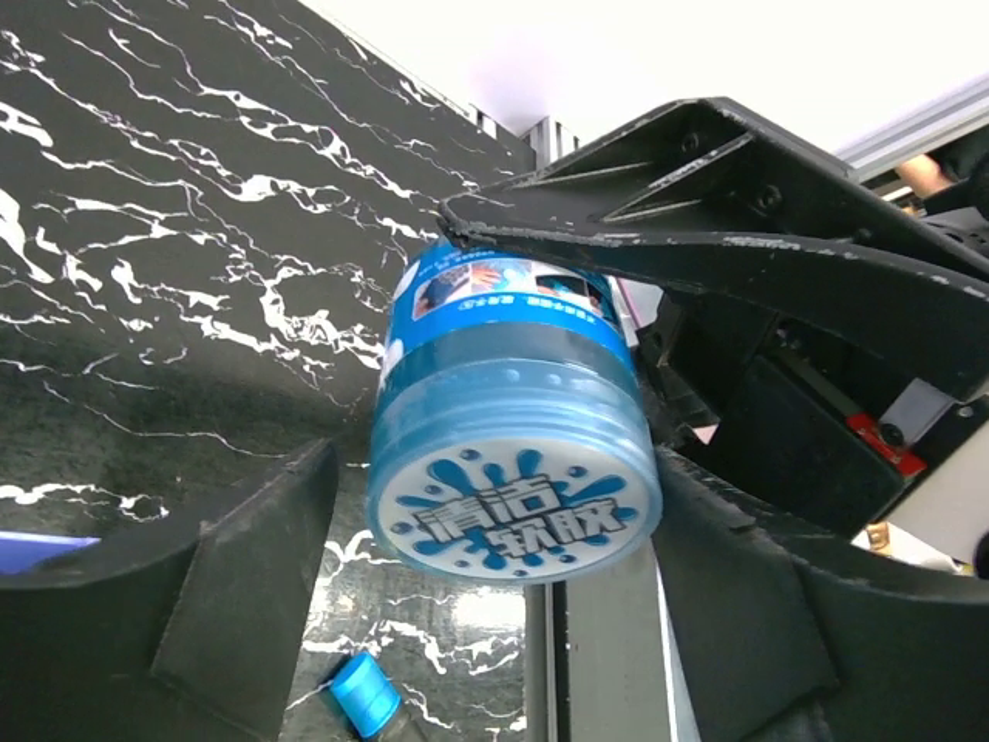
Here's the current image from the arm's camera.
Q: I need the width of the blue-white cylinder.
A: Around 0.059 m.
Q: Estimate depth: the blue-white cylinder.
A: Around 0.117 m.
